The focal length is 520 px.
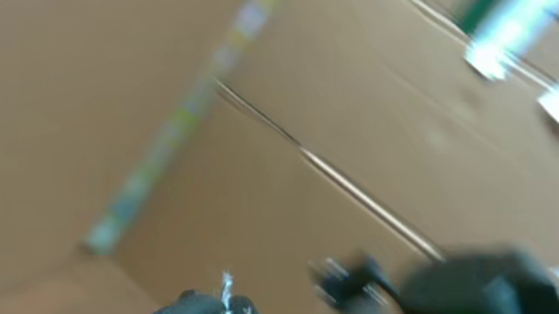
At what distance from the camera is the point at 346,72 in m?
0.935

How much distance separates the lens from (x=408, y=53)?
0.911m

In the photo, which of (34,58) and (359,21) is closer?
(34,58)

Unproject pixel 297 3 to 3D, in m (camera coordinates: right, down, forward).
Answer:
(0.030, -0.277, 0.935)

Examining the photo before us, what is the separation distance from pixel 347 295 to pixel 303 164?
0.618 metres

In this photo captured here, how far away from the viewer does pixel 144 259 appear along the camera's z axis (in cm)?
106.4

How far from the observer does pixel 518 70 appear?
87.5cm

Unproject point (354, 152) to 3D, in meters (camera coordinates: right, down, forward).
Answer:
(0.131, -0.010, 0.949)

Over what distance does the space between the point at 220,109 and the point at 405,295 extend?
2.524 ft

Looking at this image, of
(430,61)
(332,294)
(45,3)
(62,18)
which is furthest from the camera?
(430,61)

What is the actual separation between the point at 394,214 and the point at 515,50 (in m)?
0.335

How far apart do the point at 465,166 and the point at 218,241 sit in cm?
47.1

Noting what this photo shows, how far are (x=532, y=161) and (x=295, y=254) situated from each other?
431mm

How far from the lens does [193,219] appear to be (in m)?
1.029

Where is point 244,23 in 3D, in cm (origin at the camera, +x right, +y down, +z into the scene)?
(-6.7, -25.1, 95.9)

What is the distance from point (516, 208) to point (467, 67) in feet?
0.804

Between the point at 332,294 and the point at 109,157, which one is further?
the point at 109,157

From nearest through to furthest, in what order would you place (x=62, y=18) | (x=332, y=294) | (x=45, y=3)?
(x=332, y=294), (x=45, y=3), (x=62, y=18)

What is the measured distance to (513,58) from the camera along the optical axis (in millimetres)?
874

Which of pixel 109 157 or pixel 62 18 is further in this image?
pixel 109 157

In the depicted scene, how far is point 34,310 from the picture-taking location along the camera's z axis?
0.833 meters

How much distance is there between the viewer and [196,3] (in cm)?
76.0

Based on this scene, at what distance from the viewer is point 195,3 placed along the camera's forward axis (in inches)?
29.74
